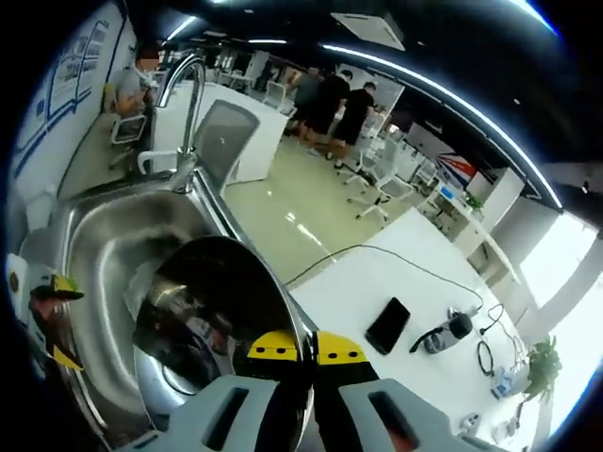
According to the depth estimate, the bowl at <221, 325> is 15.9cm from the camera.
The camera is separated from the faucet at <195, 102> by 27.9cm.
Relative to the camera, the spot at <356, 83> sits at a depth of 336.0cm.
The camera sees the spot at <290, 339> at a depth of 9.0cm.
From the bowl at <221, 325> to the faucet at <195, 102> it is 38.9cm.
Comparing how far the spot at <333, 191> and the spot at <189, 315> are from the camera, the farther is the spot at <333, 191>.
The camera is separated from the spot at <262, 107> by 154.7cm.
